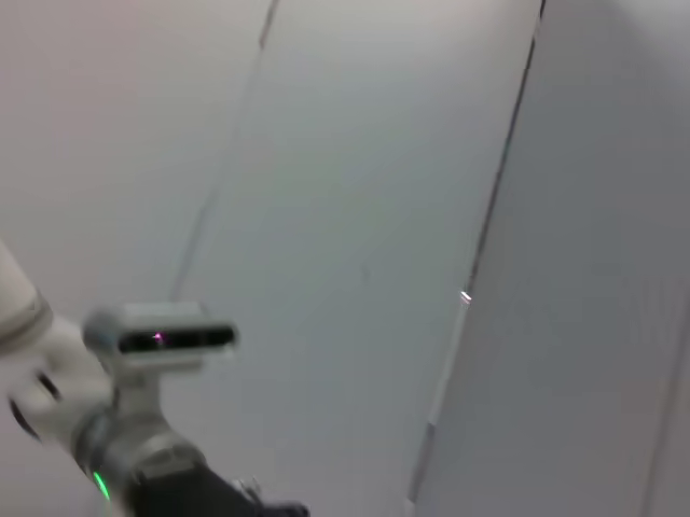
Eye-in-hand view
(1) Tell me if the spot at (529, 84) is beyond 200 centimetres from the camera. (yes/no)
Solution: no
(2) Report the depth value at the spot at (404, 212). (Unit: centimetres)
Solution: That's 97.5 centimetres.
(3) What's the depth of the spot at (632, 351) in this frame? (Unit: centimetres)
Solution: It's 73.4 centimetres away.
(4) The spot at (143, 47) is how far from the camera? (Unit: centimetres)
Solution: Roughly 83.2 centimetres from the viewpoint.
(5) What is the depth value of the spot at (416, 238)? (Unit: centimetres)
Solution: 98.1 centimetres from the camera.
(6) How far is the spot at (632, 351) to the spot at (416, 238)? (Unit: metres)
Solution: I'd say 0.354 metres.
